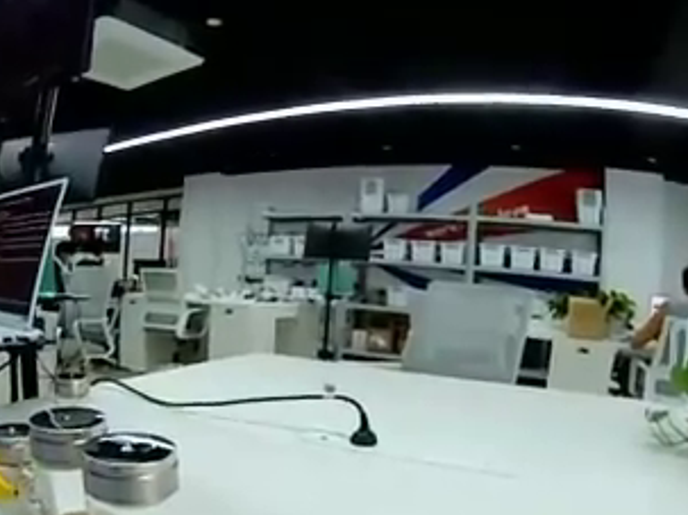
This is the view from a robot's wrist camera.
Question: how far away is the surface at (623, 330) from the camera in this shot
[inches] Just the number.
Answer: 110.7

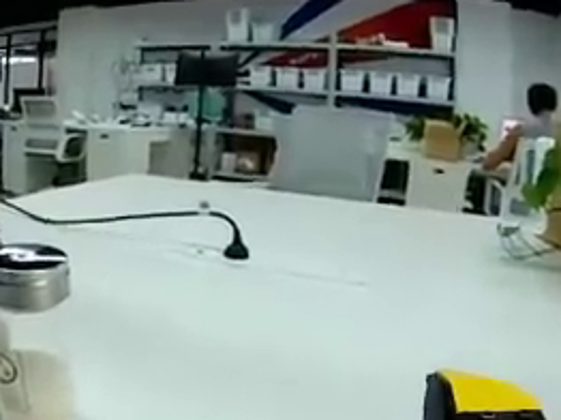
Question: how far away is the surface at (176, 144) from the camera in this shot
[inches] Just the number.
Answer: 164.9

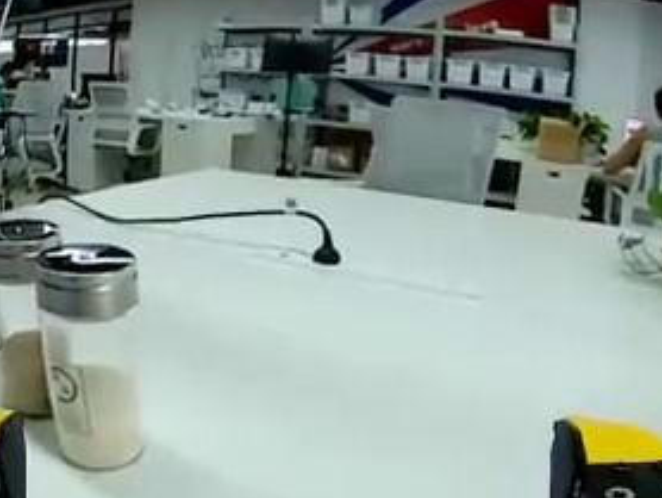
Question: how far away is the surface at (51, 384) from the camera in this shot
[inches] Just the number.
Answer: 9.1

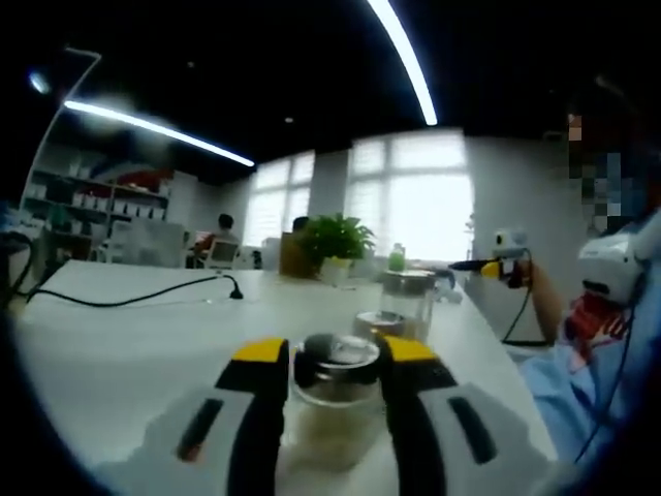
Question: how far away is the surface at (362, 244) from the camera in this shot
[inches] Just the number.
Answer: 43.9

